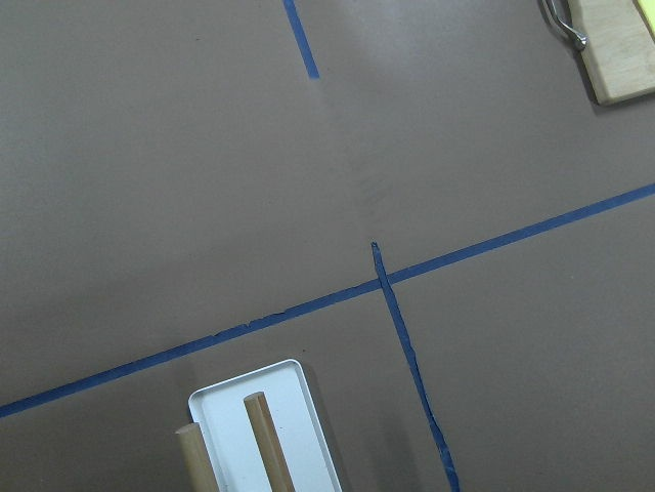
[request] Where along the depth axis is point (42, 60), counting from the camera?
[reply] 45.9 centimetres
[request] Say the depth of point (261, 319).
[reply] 44.3 centimetres
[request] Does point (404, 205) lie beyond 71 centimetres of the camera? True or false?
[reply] false
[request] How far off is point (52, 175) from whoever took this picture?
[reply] 45.1 centimetres
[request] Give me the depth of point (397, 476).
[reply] 43.3 centimetres
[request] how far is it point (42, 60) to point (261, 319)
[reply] 32.8 centimetres
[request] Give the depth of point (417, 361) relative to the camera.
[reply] 44.2 centimetres
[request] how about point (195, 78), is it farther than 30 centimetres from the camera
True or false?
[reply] true
